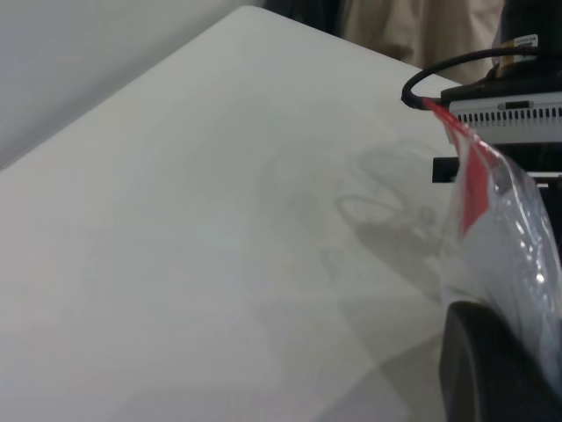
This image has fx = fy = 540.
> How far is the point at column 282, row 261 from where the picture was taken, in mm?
323mm
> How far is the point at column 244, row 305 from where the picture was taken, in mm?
288mm
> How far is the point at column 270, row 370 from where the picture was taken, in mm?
261mm
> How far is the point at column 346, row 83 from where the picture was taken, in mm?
557mm
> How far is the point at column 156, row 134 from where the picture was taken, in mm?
389mm
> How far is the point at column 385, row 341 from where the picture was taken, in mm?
298mm
